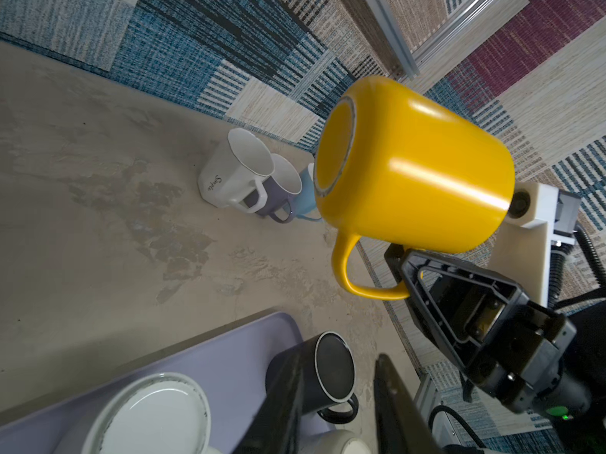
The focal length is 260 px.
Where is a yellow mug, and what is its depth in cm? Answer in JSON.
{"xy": [413, 174], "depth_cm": 11.8}
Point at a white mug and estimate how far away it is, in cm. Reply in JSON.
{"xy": [239, 166], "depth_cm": 36.9}
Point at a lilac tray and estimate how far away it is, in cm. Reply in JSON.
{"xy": [226, 362], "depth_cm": 32.7}
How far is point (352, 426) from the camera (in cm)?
43.5
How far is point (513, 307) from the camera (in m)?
0.172
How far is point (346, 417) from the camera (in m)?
0.355
